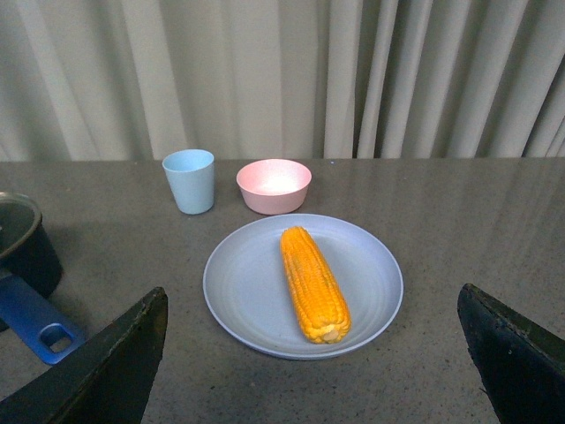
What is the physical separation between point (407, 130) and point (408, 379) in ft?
1.680

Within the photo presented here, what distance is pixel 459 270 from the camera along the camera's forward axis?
1.436 ft

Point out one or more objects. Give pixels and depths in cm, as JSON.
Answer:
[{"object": "corn", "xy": [312, 282], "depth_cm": 35.6}]

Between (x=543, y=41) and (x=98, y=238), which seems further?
(x=543, y=41)

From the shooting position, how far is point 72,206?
0.563 metres

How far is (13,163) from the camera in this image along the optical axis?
0.691 m

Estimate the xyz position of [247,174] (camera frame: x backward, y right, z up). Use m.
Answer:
(-0.578, -0.058, 0.068)

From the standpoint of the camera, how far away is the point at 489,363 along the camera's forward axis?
0.086 m

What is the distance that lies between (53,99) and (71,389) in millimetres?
729

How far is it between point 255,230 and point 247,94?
0.967 feet

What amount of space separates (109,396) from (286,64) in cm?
62.0

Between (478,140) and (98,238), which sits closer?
(98,238)

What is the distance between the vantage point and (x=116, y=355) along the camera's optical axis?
0.239ft

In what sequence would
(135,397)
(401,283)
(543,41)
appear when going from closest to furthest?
(135,397) < (401,283) < (543,41)

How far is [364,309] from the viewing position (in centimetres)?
37.5

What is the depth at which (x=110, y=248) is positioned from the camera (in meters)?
0.473

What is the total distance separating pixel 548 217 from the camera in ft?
1.765

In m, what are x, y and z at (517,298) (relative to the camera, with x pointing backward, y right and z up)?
(-0.399, 0.269, -0.094)
